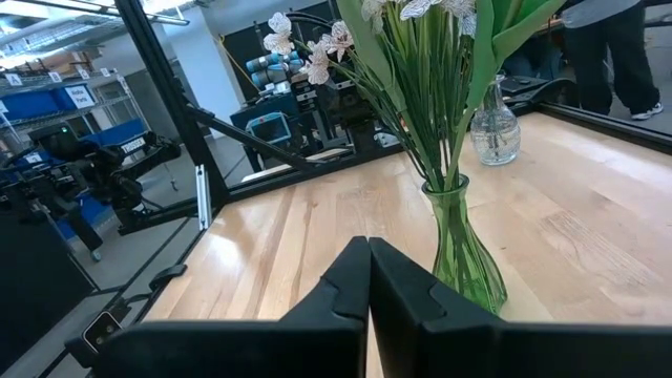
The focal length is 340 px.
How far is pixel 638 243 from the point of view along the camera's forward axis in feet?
1.024

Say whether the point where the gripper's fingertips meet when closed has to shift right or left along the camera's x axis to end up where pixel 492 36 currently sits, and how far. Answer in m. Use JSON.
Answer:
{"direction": "right", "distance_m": 0.074}

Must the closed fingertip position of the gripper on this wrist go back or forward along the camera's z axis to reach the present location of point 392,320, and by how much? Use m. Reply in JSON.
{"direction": "back", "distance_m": 0.035}

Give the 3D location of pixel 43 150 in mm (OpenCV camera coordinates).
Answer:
(-651, -91, 740)

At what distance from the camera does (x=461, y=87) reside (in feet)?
0.766

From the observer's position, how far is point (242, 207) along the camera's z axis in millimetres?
746

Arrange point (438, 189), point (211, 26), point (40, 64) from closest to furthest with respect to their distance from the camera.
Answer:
point (438, 189)
point (40, 64)
point (211, 26)

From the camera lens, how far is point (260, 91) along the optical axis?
2.923 metres

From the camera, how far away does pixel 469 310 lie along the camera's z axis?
62 mm

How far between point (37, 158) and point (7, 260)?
138.5cm

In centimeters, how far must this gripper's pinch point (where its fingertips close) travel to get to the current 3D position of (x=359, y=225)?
40.5

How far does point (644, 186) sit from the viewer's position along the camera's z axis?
38.2 centimetres

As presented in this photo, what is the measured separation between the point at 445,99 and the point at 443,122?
0.055 feet

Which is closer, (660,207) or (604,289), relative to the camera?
(604,289)

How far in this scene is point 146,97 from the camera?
4.253m

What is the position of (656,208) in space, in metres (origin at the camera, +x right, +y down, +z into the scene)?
(0.328, 0.017, 0.344)

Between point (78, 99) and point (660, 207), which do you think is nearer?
point (660, 207)

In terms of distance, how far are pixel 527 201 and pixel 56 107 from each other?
4.708 m

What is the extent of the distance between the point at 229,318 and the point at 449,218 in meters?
0.287

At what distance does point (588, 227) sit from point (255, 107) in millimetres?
2684

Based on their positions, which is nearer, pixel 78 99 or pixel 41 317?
pixel 41 317

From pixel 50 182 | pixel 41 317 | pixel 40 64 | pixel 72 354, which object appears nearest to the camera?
pixel 72 354

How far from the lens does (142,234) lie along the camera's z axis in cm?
84.1

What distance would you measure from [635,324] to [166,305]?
52.2 cm

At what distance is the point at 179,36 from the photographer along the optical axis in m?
4.707

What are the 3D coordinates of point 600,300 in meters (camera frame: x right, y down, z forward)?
(0.214, 0.089, 0.272)

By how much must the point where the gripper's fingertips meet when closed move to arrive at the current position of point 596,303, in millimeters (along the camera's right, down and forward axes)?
(199, 72, 161)
